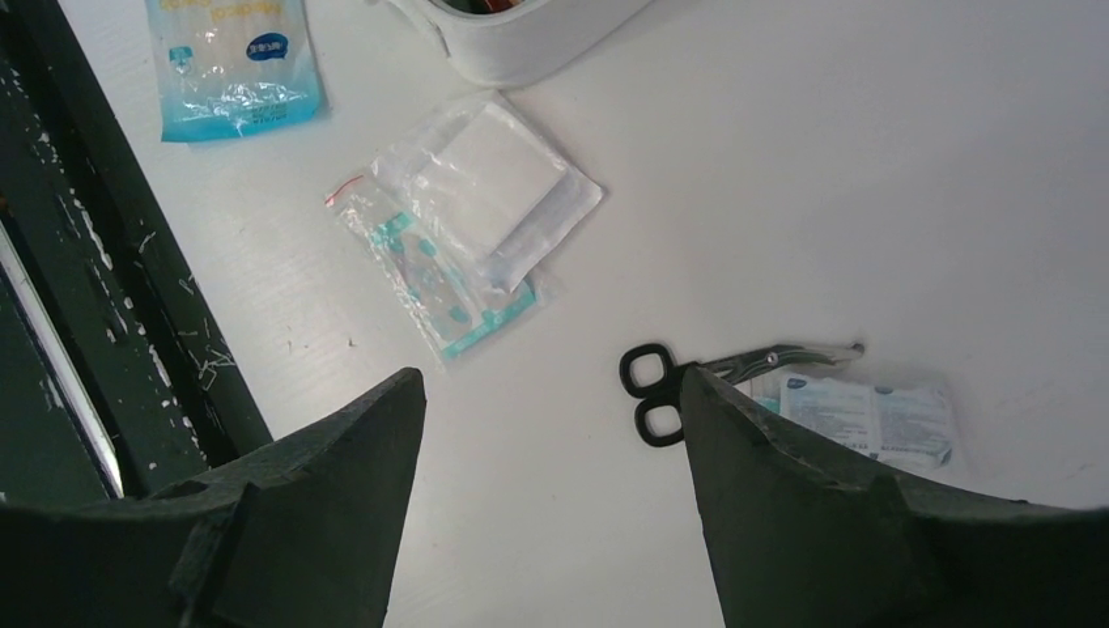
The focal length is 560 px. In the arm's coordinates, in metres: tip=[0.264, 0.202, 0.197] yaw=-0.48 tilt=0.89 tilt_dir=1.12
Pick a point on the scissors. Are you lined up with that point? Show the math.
Scissors: at (654, 386)
Going straight down, the gripper lands at: (563, 341)
Offset right in the image ~ 0.055 m
Offset up in the image ~ -0.027 m
Image right, in the arm's axes = (cos(yaw), sin(yaw)) = (cos(-0.48), sin(-0.48)) = (0.887, -0.462)
Image up, in the arm's axes = (-sin(yaw), cos(yaw)) = (0.462, 0.887)
Move = offset right * image right + offset up * image up = 0.055 * (0.887, -0.462) + (-0.027) * (0.462, 0.887) = (0.036, -0.049) m
Target = tip + move = (0.264, 0.202) + (0.036, -0.049) = (0.300, 0.153) m
Distance to move = sqrt(0.036**2 + (-0.049)**2) = 0.061 m
Lined up (within 0.02 m)? 0.061 >= 0.02, so no
